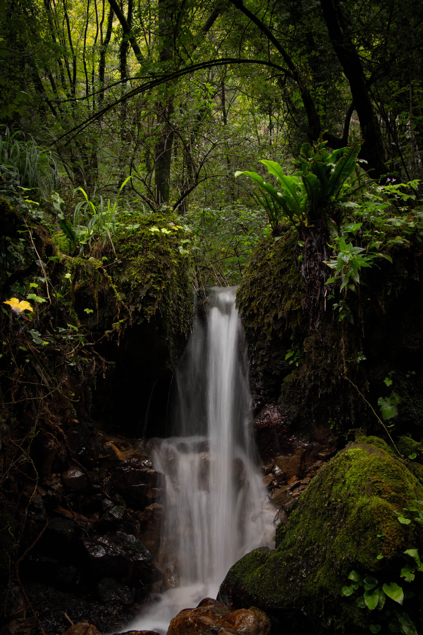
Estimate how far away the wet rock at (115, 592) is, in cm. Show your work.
Edges: (97, 590), (134, 590)
Physical span: about 32.9 cm
Span in the image = 134 - 97 = 37 px
Focal length: about 330 px
Distance from the camera = focal length * physical span / span in the image = 330 * 32.9 / 37 = 293.4 cm
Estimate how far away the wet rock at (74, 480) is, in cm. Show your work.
Edges: (61, 479), (87, 479)
Physical span: about 25.5 cm
Span in the image = 87 - 61 = 26 px
Distance from the camera = focal length * physical span / span in the image = 330 * 25.5 / 26 = 323.7 cm
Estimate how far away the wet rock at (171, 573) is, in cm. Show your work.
Edges: (171, 557), (174, 587)
Physical span: about 30.1 cm
Span in the image = sqrt((174 - 171)^2 + (587 - 557)^2) = 30 px
Distance from the camera = focal length * physical span / span in the image = 330 * 30.1 / 30 = 331.1 cm
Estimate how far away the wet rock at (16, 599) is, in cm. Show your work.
Edges: (14, 584), (14, 618)
Physical span: about 24.5 cm
Span in the image = 618 - 584 = 34 px
Distance from the camera = focal length * physical span / span in the image = 330 * 24.5 / 34 = 237.8 cm
